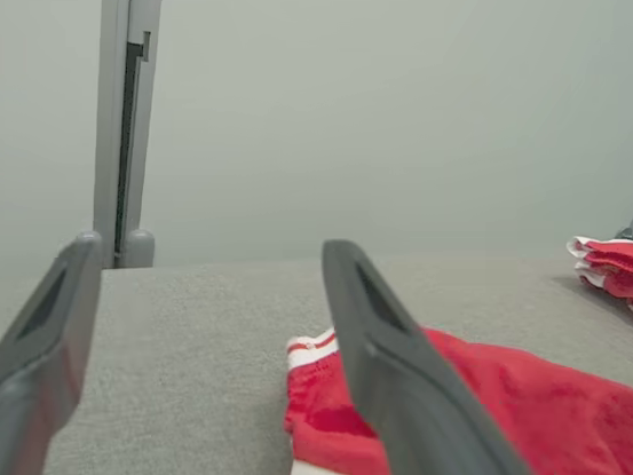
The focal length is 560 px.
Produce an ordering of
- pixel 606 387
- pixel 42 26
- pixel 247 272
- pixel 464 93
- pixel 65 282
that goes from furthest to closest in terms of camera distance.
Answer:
1. pixel 464 93
2. pixel 42 26
3. pixel 247 272
4. pixel 606 387
5. pixel 65 282

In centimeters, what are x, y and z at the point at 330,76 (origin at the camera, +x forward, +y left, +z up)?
(78.4, -1.9, 22.3)

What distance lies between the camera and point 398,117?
2.840 ft

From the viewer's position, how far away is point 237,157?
77.8cm

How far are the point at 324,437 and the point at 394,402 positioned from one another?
6.19 inches

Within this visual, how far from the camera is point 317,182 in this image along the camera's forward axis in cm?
85.7

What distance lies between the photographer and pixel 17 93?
60.1cm

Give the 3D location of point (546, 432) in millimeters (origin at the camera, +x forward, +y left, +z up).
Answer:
(231, -86, -74)

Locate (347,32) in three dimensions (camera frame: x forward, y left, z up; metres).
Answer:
(0.765, -0.042, 0.276)

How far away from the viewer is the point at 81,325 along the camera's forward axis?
0.08 metres

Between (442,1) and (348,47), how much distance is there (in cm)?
15.2

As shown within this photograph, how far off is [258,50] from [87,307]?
68.4 cm

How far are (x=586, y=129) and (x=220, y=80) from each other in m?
0.67

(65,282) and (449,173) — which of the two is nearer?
(65,282)

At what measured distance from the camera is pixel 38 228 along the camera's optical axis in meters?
0.69

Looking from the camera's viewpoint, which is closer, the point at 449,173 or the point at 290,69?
the point at 290,69

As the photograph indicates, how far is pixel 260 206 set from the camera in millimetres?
833

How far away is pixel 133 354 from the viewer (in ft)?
1.05

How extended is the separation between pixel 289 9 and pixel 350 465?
622 mm

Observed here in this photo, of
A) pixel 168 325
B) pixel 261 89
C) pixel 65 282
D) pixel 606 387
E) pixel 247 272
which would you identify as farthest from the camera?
pixel 261 89

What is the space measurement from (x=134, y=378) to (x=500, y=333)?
0.884 feet

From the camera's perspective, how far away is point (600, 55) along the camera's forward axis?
0.98 meters

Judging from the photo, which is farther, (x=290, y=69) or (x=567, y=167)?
(x=567, y=167)
